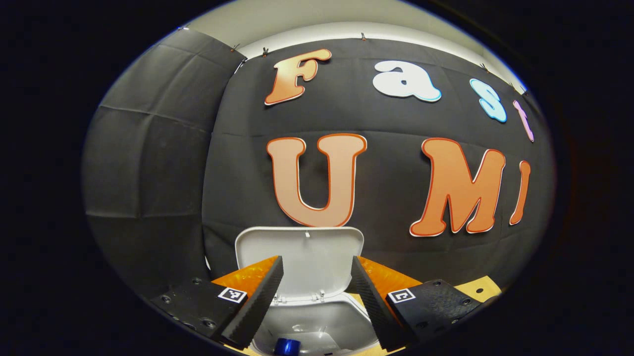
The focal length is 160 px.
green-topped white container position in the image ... not in this picture
